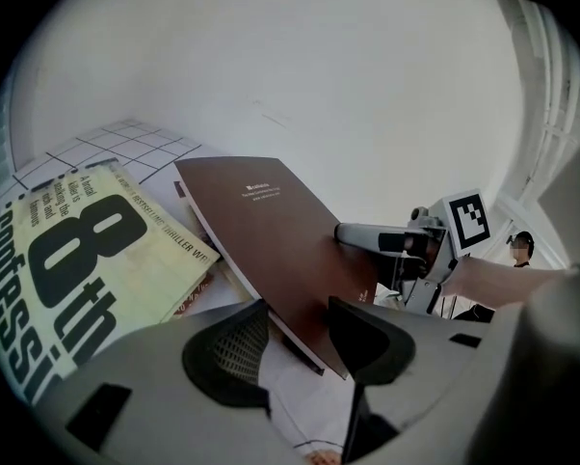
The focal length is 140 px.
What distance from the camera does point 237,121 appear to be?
285mm

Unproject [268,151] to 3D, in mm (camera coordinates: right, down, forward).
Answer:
(-58, -208, 346)

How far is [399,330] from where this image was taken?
45 mm

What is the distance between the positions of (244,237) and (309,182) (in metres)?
0.366

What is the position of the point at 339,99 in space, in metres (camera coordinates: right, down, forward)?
(0.120, -0.332, 0.274)

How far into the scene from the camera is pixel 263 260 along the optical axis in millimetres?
100

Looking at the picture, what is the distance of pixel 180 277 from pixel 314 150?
0.400m

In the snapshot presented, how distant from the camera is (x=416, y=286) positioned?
5.12 inches

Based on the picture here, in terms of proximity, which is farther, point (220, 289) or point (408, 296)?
point (408, 296)

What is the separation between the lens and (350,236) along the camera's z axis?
6.32 inches

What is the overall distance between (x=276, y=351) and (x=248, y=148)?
15.72 inches

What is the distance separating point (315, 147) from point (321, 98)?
12.4 centimetres

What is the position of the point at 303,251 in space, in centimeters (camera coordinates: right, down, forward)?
(1.1, 1.5, 11.7)

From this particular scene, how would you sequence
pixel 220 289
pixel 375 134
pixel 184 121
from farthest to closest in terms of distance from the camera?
pixel 375 134 → pixel 184 121 → pixel 220 289

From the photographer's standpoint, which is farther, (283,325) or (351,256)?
(351,256)

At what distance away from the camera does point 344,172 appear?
0.411 metres

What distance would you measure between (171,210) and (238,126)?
0.903ft

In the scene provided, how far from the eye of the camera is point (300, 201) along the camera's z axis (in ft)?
0.482

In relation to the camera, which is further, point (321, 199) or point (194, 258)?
point (321, 199)

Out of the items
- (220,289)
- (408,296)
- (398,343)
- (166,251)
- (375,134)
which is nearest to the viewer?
(398,343)

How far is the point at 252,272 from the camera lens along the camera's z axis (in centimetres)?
9.3

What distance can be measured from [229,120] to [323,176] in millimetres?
293

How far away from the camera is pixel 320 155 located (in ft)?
1.214
